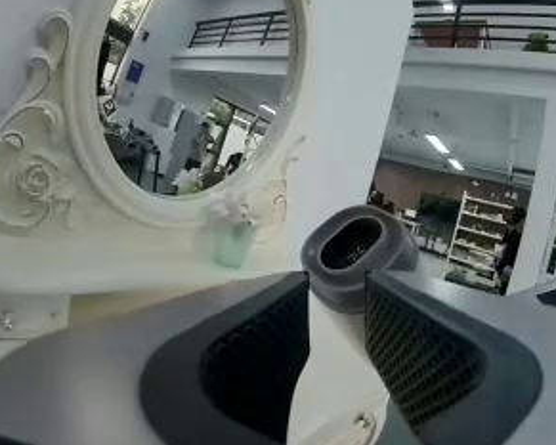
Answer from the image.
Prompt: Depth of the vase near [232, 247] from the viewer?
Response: approx. 60.6 cm

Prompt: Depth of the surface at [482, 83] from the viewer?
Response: approx. 223.7 cm

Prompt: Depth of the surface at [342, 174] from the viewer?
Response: approx. 100.7 cm

